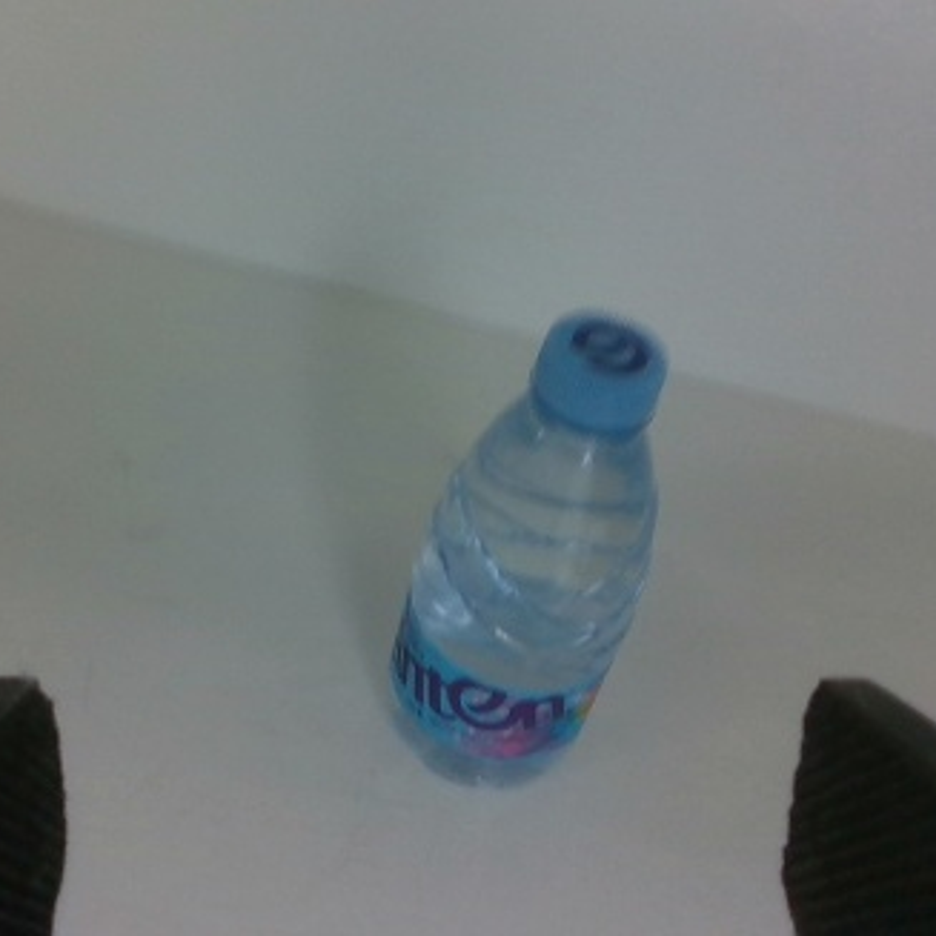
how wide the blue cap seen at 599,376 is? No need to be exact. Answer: Approximately 3 cm.
